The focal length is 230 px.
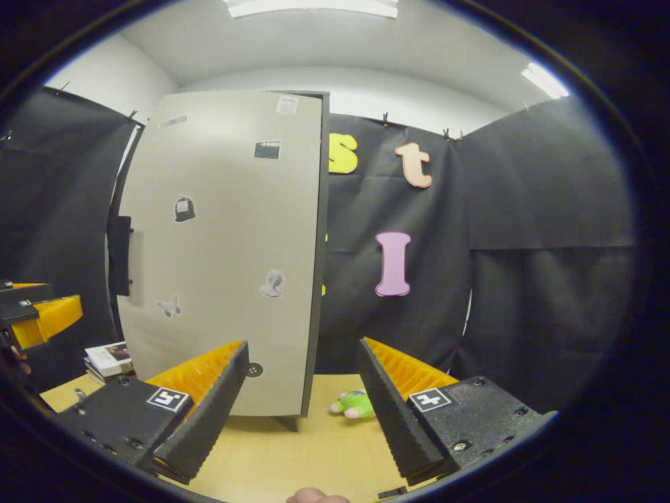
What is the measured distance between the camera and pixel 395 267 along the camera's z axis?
935 millimetres

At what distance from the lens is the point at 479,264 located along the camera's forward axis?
952 millimetres

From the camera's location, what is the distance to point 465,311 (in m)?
0.97

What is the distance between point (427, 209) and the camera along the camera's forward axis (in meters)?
1.02

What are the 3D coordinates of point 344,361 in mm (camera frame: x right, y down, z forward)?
(56, 524, 843)

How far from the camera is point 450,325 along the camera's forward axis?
94.4 cm

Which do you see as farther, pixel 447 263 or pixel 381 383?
pixel 447 263

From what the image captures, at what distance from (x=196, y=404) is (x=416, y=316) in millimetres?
993

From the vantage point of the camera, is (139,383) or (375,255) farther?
(375,255)

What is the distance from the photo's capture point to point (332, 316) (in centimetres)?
85.3

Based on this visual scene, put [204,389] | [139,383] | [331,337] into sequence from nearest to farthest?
[139,383] < [204,389] < [331,337]

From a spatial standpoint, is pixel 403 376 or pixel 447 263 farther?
pixel 447 263

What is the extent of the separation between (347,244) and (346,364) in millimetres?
583

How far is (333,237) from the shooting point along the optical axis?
934 millimetres

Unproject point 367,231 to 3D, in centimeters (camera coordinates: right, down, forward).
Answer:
(14.3, -9.8, 96.4)

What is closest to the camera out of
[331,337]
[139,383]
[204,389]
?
[139,383]

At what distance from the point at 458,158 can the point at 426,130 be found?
31.5 cm

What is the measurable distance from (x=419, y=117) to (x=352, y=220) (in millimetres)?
1126

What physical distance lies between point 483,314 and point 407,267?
0.49m

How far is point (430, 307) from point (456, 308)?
16.9 cm

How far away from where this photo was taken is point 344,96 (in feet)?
3.85

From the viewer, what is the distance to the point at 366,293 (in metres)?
0.90

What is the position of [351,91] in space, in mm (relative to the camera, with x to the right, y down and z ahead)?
(177, -1266, 1176)
